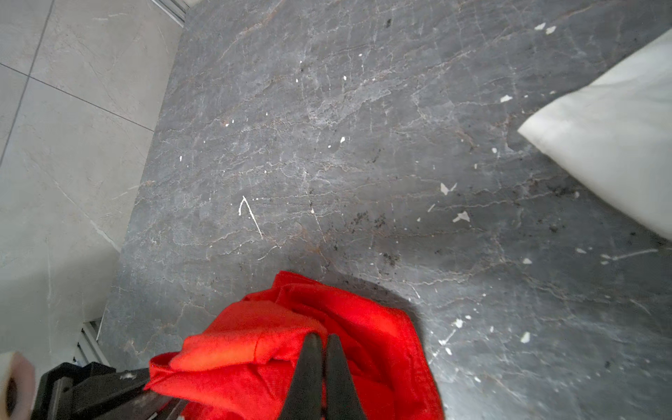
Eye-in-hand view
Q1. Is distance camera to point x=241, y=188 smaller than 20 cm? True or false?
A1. false

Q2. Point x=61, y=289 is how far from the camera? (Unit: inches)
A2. 19.5

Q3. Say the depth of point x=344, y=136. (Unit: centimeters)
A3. 25.0

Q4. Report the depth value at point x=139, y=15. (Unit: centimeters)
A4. 53.3

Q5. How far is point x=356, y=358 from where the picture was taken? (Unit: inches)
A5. 7.3

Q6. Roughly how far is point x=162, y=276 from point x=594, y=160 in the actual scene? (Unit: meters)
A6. 0.509

